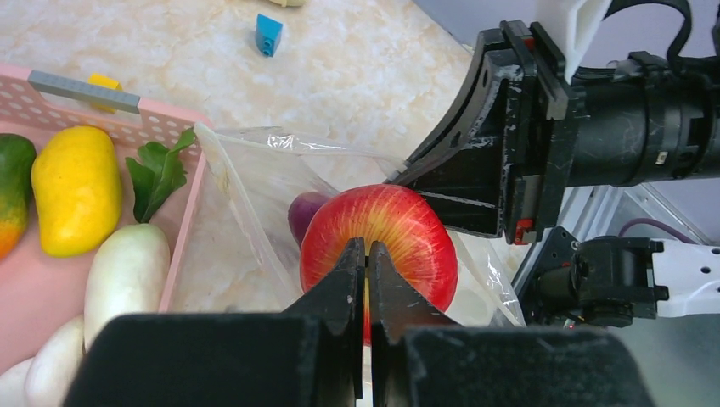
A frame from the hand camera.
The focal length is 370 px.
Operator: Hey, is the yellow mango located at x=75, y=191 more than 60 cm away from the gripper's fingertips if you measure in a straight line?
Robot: no
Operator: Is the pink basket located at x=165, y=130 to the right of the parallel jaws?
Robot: no
